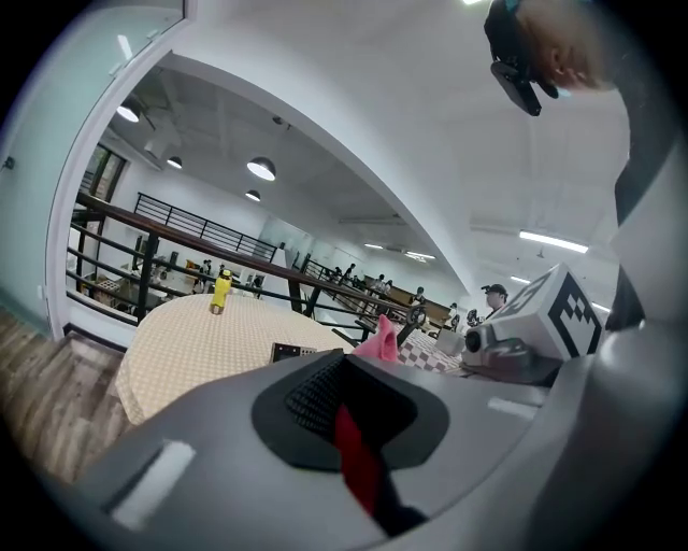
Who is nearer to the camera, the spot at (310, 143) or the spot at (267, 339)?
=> spot at (267, 339)
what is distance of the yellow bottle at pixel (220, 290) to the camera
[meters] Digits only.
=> 0.63
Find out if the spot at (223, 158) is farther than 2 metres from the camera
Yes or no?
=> yes
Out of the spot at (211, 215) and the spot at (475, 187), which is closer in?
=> spot at (475, 187)
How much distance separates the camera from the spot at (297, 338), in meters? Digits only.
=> 0.74
